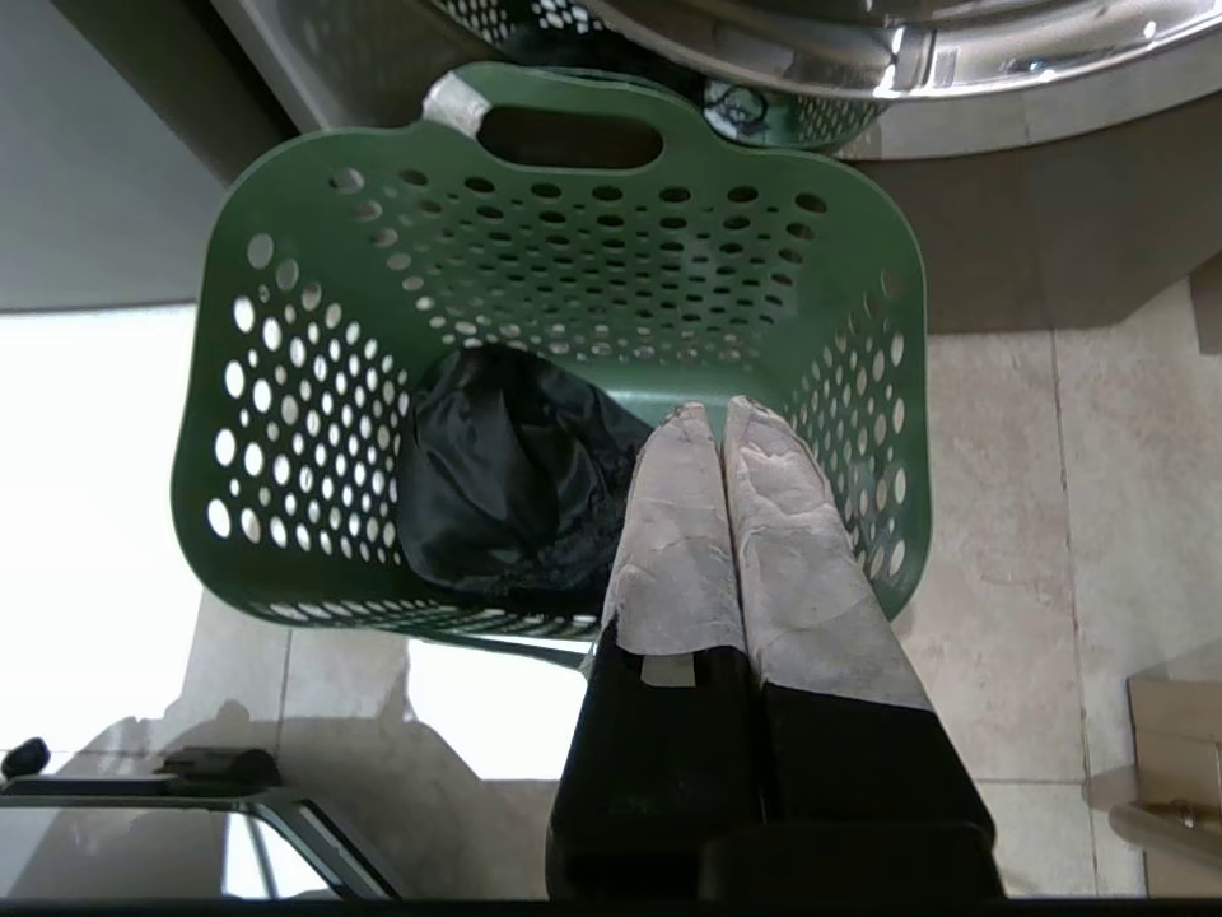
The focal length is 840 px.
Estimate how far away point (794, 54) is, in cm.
38.6
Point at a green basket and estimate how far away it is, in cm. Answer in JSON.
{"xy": [596, 268], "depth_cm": 56.7}
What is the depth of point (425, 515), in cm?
63.3
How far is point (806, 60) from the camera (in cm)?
38.9
